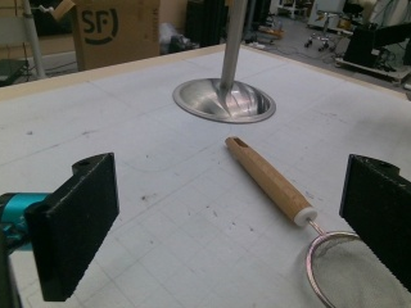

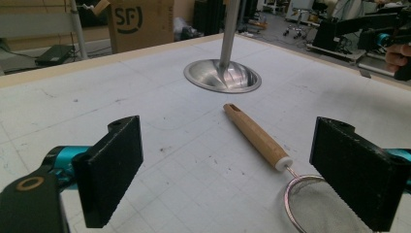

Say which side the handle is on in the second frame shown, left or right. Right.
